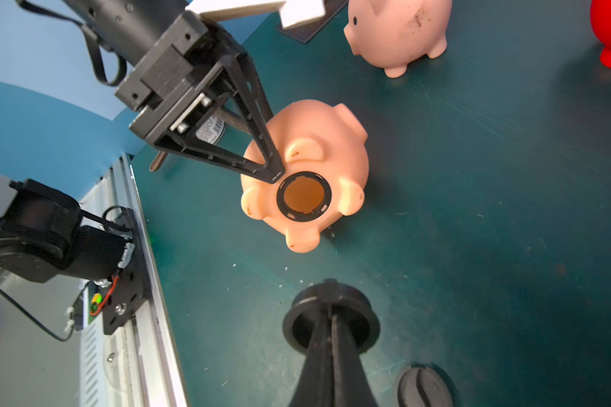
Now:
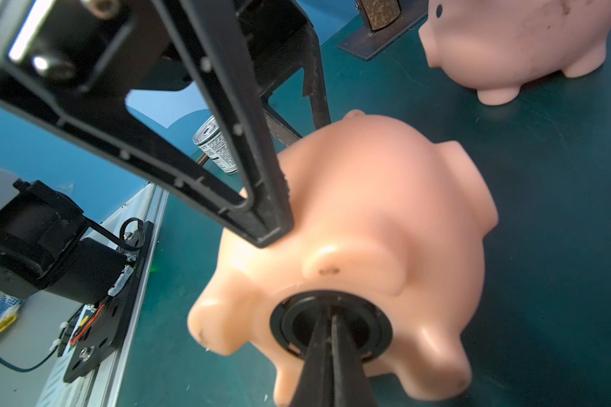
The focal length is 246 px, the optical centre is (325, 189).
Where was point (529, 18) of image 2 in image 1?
[402, 27]
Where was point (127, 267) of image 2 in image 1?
[128, 243]
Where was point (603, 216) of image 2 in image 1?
[441, 132]
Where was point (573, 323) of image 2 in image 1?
[427, 181]
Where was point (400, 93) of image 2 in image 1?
[335, 72]
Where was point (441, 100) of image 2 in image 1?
[363, 76]
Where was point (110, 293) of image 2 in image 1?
[120, 266]
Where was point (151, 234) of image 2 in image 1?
[135, 218]
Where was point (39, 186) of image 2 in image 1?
[32, 183]
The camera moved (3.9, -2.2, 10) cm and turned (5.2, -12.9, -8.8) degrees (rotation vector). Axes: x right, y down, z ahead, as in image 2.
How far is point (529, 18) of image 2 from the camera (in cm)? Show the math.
Same point in image 1: (402, 27)
Lens distortion: small, but non-square pixels can throw off triangulation
Depth ~ 14.8 cm
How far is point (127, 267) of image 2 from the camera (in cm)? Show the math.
Same point in image 1: (128, 243)
Lens distortion: small
With the camera's turn undone = (128, 243) rotated by (-5.2, 12.9, 8.8) degrees = (197, 234)
Disparity in x = 197 - 127 = 70 px
Pixels from centre = 197 - 325 = -128 px
Depth = (focal length * move right - pixels from centre * move ahead) / disparity = (246 * 3.9 - (-128) * 10) / 70 = (959.4 - (-1280)) / 70 = 2239.4 / 70 = 32.0 cm
